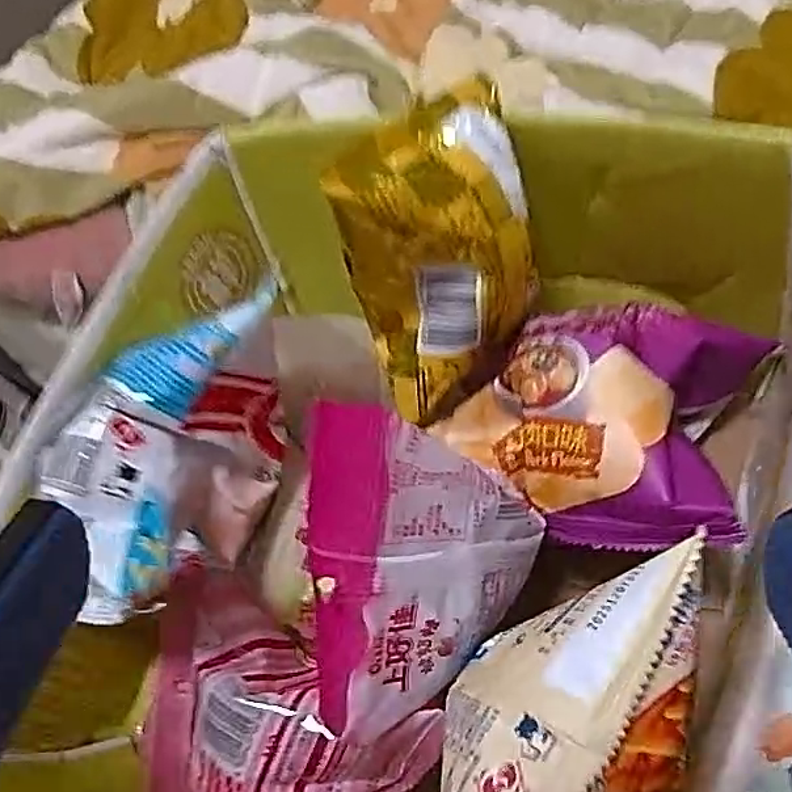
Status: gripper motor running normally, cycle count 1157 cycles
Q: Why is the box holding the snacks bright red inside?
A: It isn't red; it's olive green.
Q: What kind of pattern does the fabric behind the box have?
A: It has wavy green and white stripes with large flower-like shapes in mustard, orange and cream.
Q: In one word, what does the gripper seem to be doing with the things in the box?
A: Sorting
Q: will need to grip the gold bag seen at x=433, y=256, how wide is it
In millimeters, please. No need to be exact. Return JSON.
A: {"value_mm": 63}
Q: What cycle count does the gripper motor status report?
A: The status reports a count of 1157 cycles.
